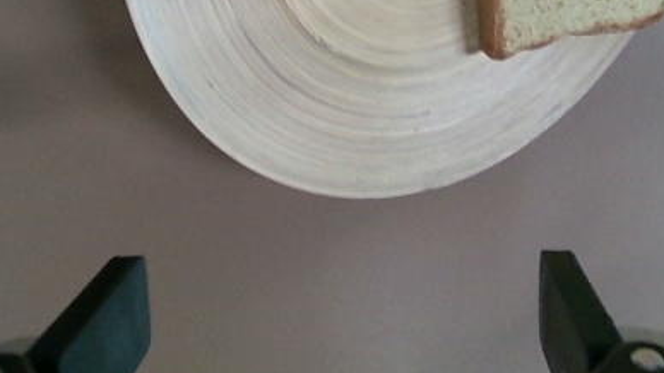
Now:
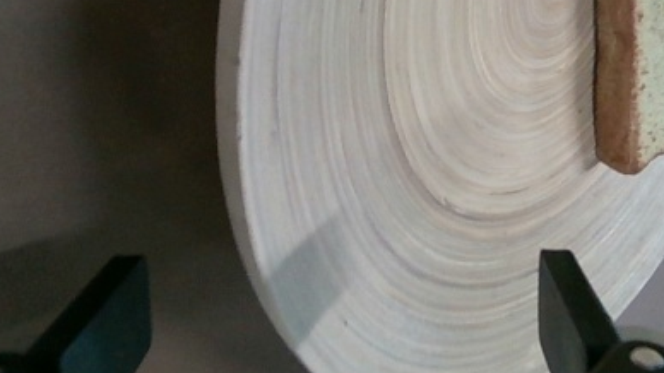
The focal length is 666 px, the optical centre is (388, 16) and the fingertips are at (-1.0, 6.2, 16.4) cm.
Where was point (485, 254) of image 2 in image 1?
[354, 89]
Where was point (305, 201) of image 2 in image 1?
out of view
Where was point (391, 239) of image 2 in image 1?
[262, 48]
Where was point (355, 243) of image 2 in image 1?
[226, 38]
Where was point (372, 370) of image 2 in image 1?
[230, 126]
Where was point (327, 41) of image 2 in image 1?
out of view
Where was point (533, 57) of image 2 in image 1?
out of view
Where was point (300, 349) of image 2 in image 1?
[167, 85]
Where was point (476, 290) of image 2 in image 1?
[341, 111]
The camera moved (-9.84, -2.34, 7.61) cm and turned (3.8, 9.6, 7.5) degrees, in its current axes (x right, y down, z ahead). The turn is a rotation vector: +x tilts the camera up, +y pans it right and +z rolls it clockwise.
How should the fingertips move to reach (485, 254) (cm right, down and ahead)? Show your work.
Same point in image 1: (354, 89)
Lens distortion: small
With the camera's turn undone = (354, 89) rotated by (-3.8, -9.6, -7.5) degrees = (253, 148)
Disparity in x = 253 - 485 = -232 px
Pixels from centre = 253 - 388 = -135 px
Depth = (focal length × move right - pixels from centre × move ahead) / disparity = (666 × (-9.84) - (-135) × 7.61) / (-232) = (-6553.44 - (-1027.35)) / (-232) = -5526.09 / (-232) = 23.8 cm
Right of the camera = (x - centre x) × depth / focal length = (485 - 388) × 23.8 / 666 = 3.5 cm
Down from the camera = (y - centre y) × depth / focal length = (254 - 16) × 23.8 / 666 = 8.5 cm
From the fingertips = (right, down, depth) - fingertips = (3.5, 8.5, 23.8) - (-1.0, 6.2, 16.4) = (4.5, 2.3, 7.4) cm
Between the fingers? no
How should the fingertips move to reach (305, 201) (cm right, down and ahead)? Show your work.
Same point in image 1: out of view, so can't triangulate
Depth by eye ≈ 15.6 cm
Right of the camera = (x - centre x) × depth / focal length = (305 - 388) × 15.6 / 666 = -1.9 cm
Down from the camera = (y - centre y) × depth / focal length = (201 - 16) × 15.6 / 666 = 4.3 cm
From the fingertips = (right, down, depth) - fingertips = (-1.9, 4.3, 15.6) - (-1.0, 6.2, 16.4) = (-0.9, -1.9, -0.8) cm
Between the fingers? no
